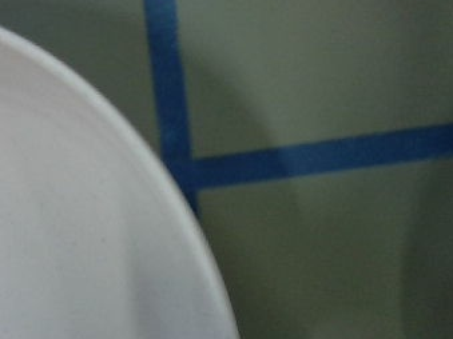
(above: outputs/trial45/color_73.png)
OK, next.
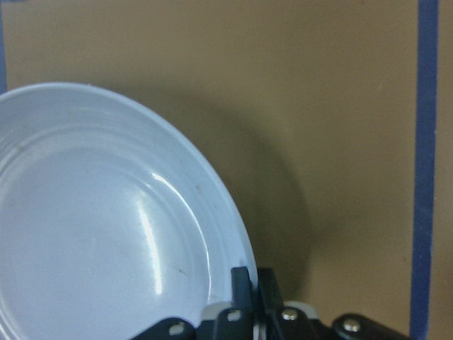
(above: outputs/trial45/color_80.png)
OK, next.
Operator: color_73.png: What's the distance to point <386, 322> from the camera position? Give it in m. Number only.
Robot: 0.206
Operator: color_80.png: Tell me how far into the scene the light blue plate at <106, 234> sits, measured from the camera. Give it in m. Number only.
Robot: 0.181
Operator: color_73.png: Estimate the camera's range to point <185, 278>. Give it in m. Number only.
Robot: 0.162
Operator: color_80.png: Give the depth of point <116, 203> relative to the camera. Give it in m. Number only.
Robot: 0.178
